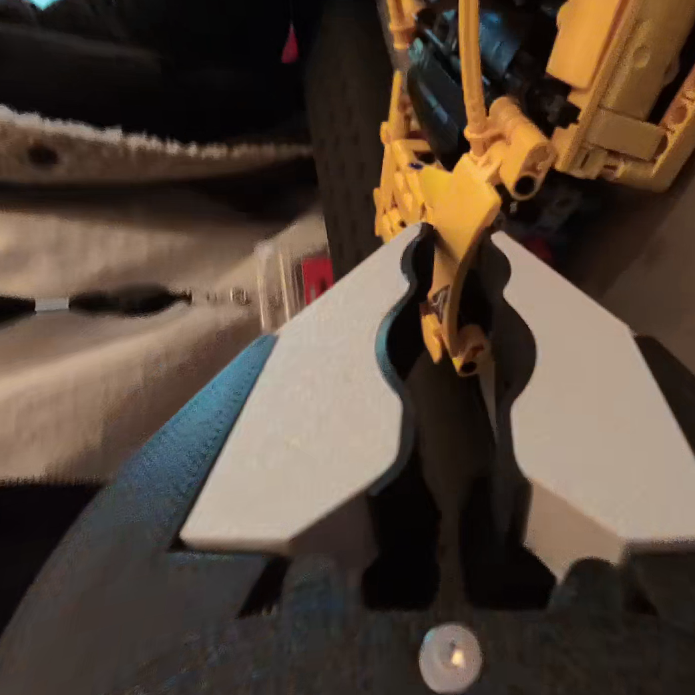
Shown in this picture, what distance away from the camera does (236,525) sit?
0.237 ft

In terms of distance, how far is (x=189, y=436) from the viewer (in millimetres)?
85

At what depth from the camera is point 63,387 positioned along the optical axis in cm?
31.8

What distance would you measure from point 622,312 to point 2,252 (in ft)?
1.093

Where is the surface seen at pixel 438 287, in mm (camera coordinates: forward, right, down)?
(148, 27, -17)

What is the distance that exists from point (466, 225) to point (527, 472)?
0.075 m

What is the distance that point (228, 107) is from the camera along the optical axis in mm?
397

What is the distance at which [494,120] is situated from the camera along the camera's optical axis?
0.386 feet

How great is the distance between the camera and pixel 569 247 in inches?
6.48

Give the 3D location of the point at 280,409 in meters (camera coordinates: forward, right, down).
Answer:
(0.086, -0.009, 0.009)

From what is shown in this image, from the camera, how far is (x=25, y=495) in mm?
304

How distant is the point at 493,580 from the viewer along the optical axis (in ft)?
0.637

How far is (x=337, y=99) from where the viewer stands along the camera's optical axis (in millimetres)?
324

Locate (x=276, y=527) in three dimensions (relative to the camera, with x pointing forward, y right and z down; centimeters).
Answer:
(7.1, -0.7, 2.1)
